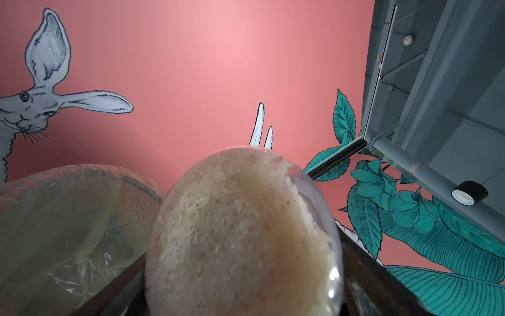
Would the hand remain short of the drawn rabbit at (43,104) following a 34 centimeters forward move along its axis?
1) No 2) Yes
1)
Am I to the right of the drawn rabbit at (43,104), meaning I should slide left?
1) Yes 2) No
1)
